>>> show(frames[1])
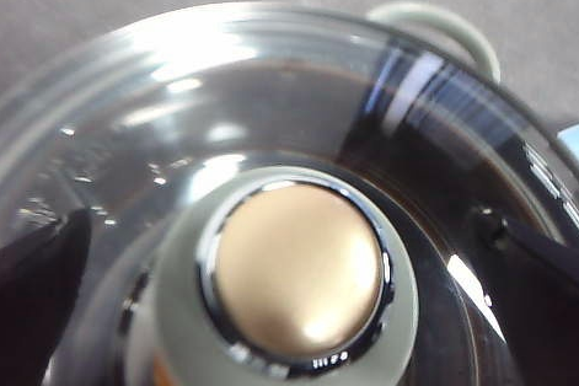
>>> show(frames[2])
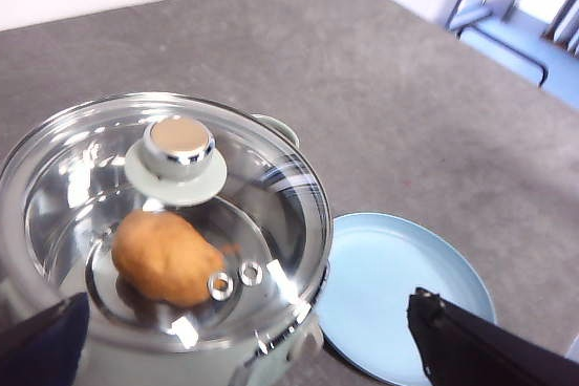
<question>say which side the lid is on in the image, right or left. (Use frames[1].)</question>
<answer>left</answer>
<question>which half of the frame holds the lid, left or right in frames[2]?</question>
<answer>left</answer>
